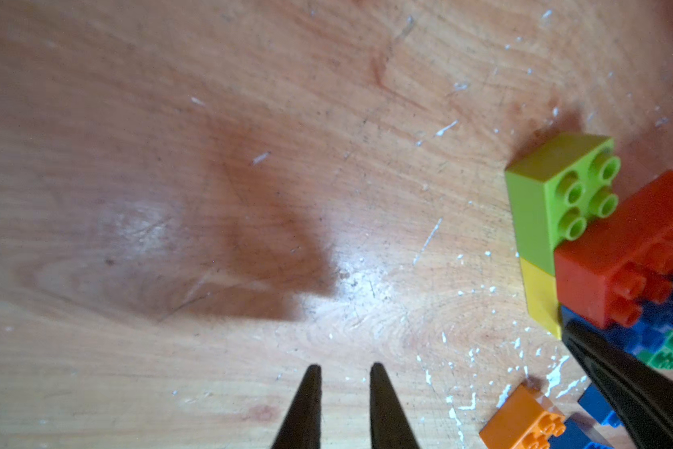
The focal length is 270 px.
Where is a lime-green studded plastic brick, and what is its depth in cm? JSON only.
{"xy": [558, 182], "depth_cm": 10.4}
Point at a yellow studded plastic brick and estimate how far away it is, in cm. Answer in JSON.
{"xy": [539, 282], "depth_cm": 13.8}
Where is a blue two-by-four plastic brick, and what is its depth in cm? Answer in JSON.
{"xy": [579, 447], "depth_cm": 22.5}
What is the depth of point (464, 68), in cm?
9.4
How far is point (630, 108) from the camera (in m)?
0.126
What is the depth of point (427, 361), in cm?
14.8
